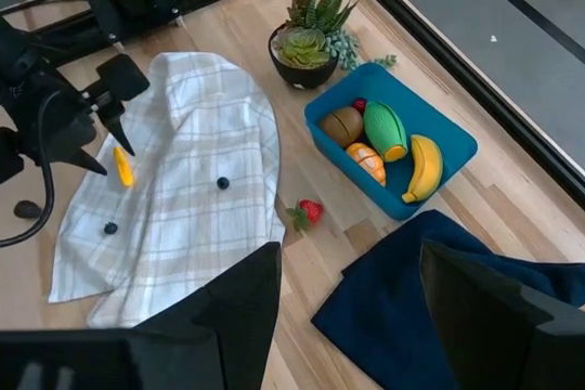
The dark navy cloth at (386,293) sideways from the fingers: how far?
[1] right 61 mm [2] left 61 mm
[1]
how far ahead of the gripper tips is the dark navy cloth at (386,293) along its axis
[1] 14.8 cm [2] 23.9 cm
[2]
